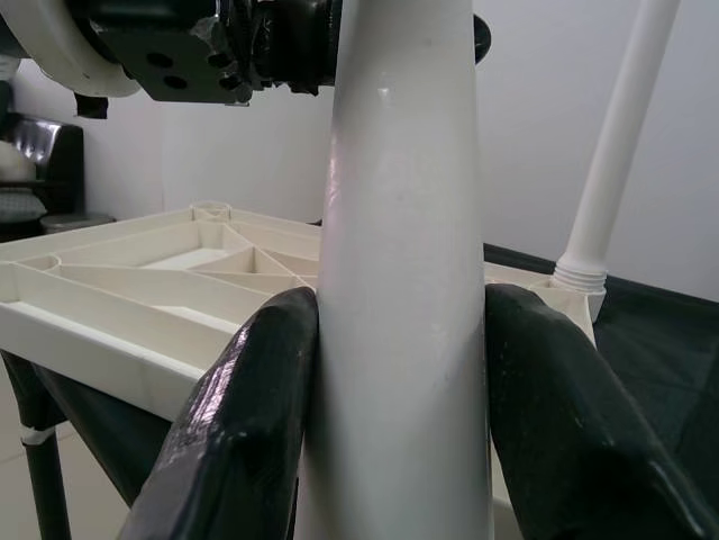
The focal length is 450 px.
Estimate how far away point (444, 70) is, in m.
0.093
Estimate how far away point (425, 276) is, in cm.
8.0
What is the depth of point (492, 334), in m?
0.083
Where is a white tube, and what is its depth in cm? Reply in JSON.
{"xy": [398, 430], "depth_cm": 7.4}
